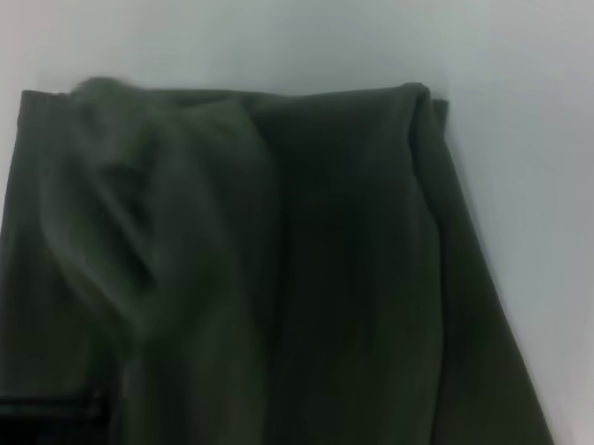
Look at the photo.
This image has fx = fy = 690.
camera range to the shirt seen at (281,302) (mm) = 310
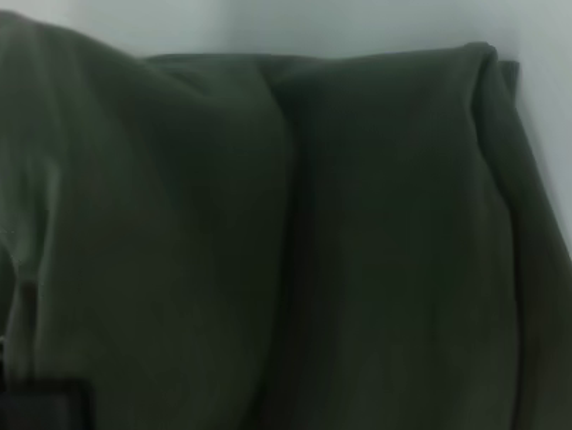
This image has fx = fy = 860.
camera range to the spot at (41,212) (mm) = 248
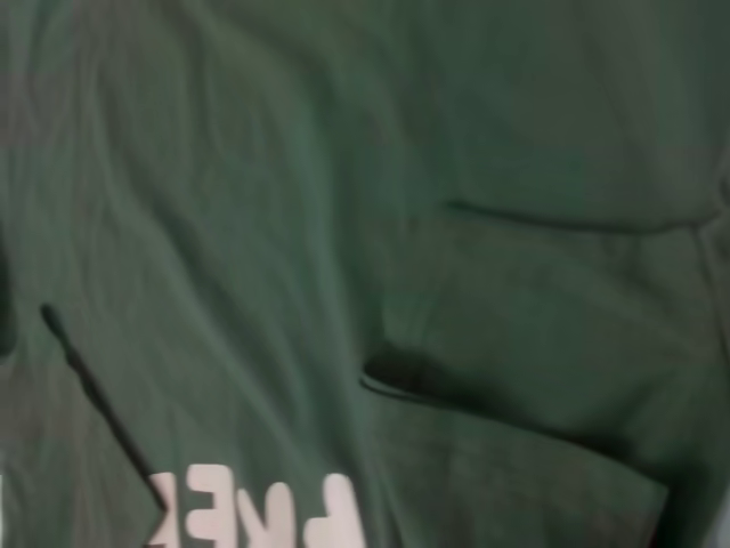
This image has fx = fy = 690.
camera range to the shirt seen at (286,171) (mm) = 298
